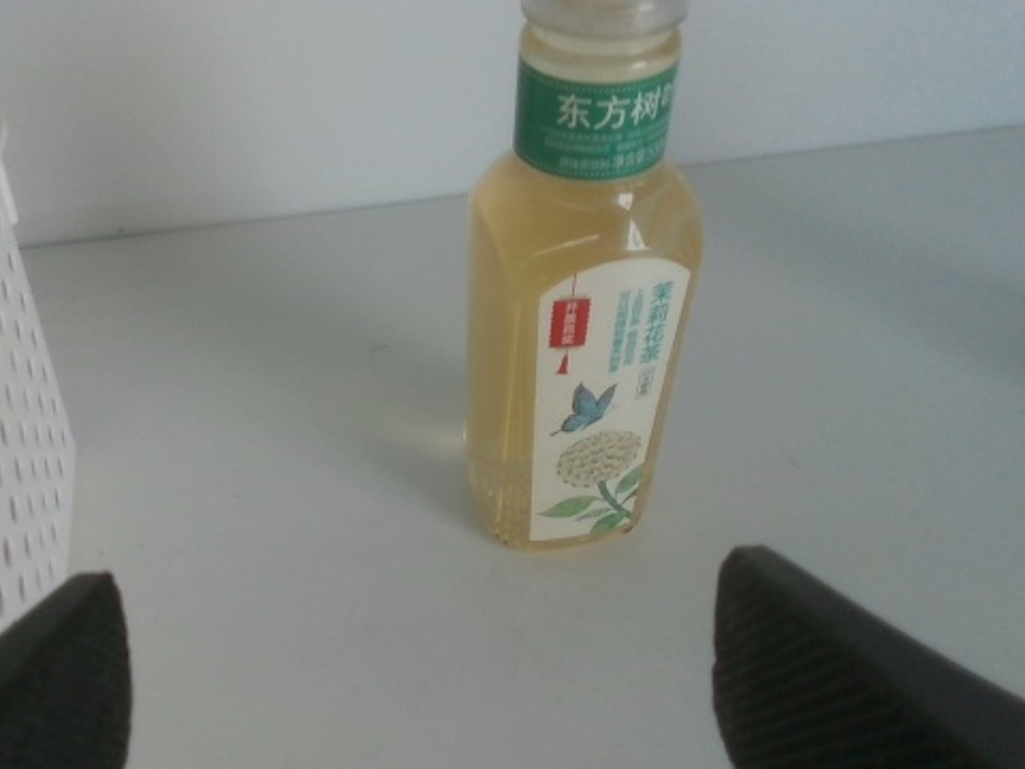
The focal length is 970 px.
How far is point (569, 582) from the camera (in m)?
0.330
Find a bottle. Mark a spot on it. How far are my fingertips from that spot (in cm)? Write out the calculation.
Where the fingertips would meet: at (427, 635), depth ≈ 11.9 cm
Bottle: at (584, 221), depth ≈ 24.7 cm
Forward = object depth - fingertip depth = 24.7 - 11.9 = 12.8 cm
Right of the fingertips ≈ 4.4 cm
Down from the fingertips ≈ -7.3 cm
Total distance = √(forward² + right² + down²) = √(12.8² + 4.4² + (-7.3)²) = 15.4 cm
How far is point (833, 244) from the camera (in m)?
0.474
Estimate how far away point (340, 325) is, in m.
0.436
